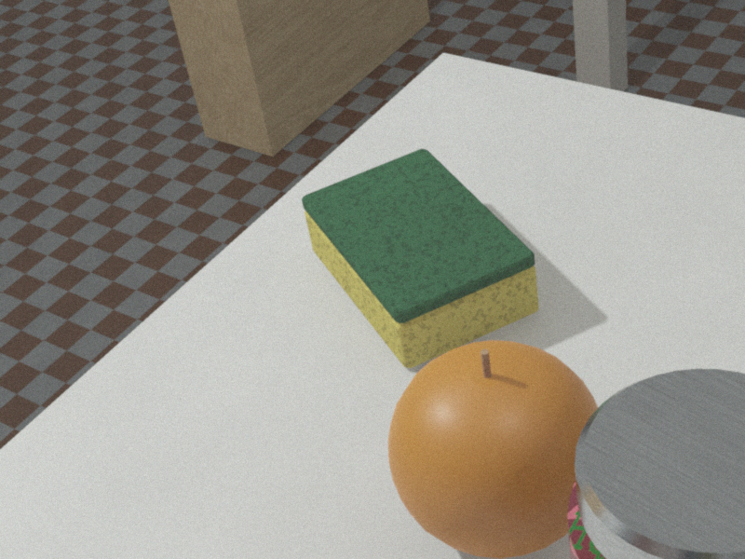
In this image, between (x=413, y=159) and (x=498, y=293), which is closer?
(x=498, y=293)

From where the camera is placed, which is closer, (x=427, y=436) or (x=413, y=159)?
(x=427, y=436)

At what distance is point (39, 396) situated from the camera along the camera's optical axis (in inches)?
74.10

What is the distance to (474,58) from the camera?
244.6 centimetres

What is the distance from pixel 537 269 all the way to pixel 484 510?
171 mm

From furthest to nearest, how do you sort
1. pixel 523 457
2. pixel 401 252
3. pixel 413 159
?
pixel 413 159, pixel 401 252, pixel 523 457

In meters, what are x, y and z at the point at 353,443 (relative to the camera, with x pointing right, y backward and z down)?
(-0.007, -0.478, 0.061)

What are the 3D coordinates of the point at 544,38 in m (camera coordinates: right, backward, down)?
(0.330, -2.464, -0.463)

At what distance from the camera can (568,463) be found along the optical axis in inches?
15.42

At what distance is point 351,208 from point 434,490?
17.6 centimetres

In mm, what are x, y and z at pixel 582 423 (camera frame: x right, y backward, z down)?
(65, -398, 45)

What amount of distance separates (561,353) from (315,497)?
0.371ft

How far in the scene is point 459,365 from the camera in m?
0.408

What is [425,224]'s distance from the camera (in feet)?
1.721

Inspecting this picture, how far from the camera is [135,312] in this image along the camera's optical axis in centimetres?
200.0

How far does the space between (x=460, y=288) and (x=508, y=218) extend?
0.089m

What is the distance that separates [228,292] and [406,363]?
99mm

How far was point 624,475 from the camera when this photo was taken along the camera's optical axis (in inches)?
10.65

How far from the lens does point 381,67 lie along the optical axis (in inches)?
97.26

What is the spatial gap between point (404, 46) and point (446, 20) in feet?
0.385

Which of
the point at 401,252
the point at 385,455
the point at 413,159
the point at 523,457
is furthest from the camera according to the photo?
the point at 413,159

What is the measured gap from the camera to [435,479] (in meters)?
0.394
